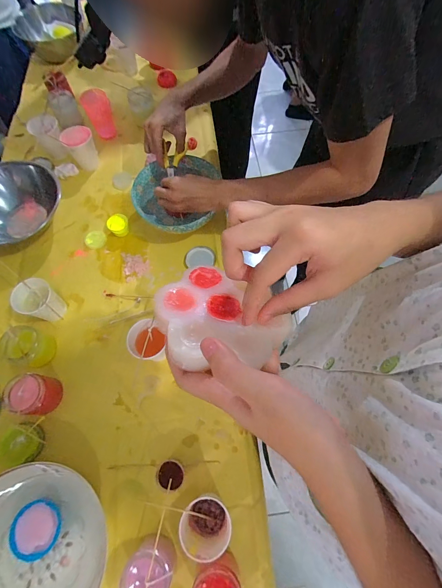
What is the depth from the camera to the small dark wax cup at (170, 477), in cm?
48.7
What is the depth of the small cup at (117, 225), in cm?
70.1
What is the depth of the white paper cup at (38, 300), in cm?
59.0
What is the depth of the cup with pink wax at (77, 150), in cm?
77.2
